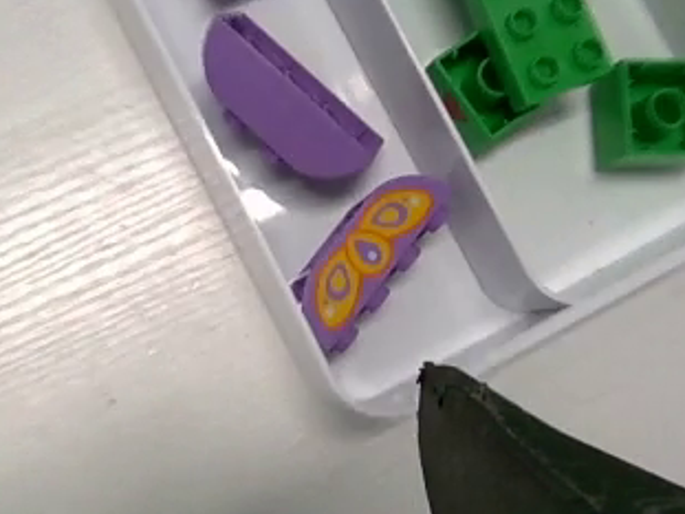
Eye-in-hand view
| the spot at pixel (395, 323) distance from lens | 0.29m |
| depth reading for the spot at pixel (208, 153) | 0.26m |
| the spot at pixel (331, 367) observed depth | 0.29m |
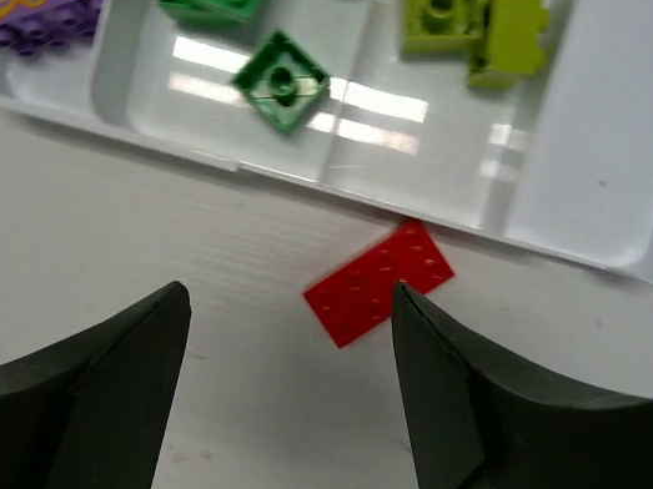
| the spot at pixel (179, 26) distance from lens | 0.23m |
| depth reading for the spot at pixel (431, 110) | 0.23m |
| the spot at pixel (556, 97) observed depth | 0.23m |
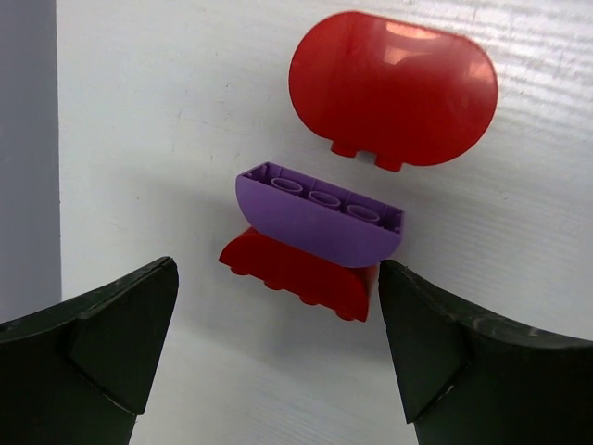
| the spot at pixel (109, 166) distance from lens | 0.19m |
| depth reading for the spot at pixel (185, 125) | 0.17m |
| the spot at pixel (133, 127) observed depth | 0.18m |
